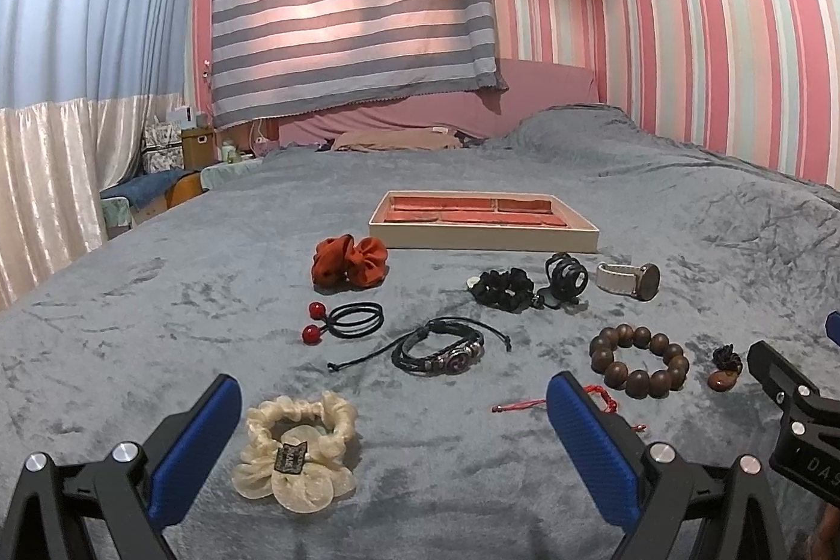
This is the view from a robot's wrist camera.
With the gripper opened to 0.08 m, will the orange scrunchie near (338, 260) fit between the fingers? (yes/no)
Yes
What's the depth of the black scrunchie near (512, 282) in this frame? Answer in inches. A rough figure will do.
Approx. 14 in
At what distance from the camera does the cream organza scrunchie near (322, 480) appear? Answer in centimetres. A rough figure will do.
Approx. 16 cm
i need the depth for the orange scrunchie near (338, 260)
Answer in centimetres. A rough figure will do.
Approx. 38 cm
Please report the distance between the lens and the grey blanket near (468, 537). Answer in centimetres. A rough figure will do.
Approx. 14 cm
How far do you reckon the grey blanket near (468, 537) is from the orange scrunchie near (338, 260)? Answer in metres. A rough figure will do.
Approx. 0.29 m
